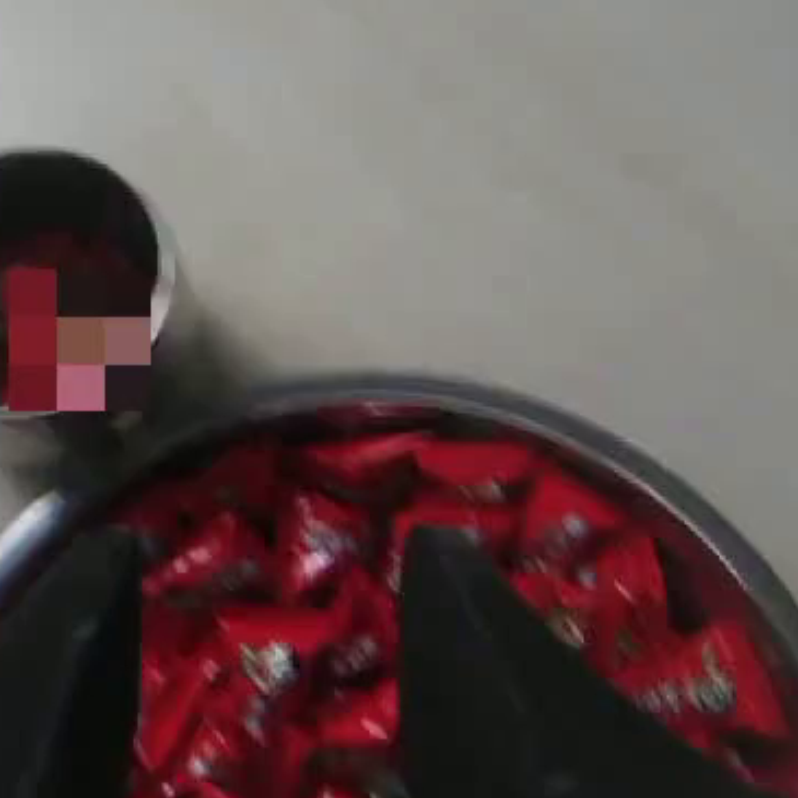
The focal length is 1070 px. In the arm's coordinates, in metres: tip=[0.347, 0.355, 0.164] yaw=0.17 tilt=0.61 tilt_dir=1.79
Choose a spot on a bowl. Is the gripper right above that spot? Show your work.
Bowl: at (711, 560)
Spot straight below the gripper: (284, 598)
Error right in the picture ≈ 0.106 m
Error up in the picture ≈ 0.011 m
Picture right, in the arm's axes = (cos(yaw), sin(yaw)) = (cos(0.17), sin(0.17)) = (0.986, 0.169)
Picture up, in the arm's axes = (-sin(yaw), cos(yaw)) = (-0.169, 0.986)
Move = error right × picture right + error up × picture up = 0.106 × (0.986, 0.169) + 0.011 × (-0.169, 0.986) = (0.103, 0.029) m
Target = tip + move = (0.347, 0.355) + (0.103, 0.029) = (0.450, 0.384) m
Length of the move = √(0.103² + 0.029²) = 0.107 m
Lined up (within 0.02 m)? 0.107 ≥ 0.02, so no
